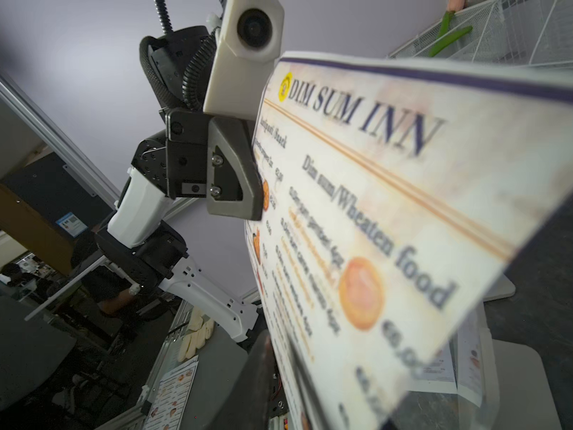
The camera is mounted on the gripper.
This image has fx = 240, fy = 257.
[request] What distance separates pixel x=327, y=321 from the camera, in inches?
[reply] The depth is 2.6 inches.
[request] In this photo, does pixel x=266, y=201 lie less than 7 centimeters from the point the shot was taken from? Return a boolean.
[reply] false
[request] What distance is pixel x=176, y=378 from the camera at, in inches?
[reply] I'd estimate 30.0 inches.
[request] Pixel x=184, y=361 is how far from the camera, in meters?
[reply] Maybe 0.805 meters.
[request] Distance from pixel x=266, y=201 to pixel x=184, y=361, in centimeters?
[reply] Estimated: 88.1 centimeters.
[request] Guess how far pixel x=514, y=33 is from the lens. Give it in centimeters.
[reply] Roughly 45.3 centimeters from the viewpoint.
